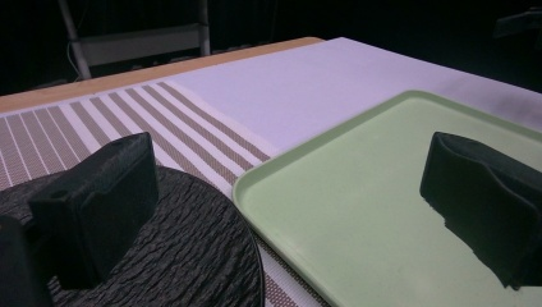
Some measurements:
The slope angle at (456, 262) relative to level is 1 deg.
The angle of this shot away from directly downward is 54 deg.
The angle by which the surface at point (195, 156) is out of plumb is 89 deg.
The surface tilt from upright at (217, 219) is 74 deg.
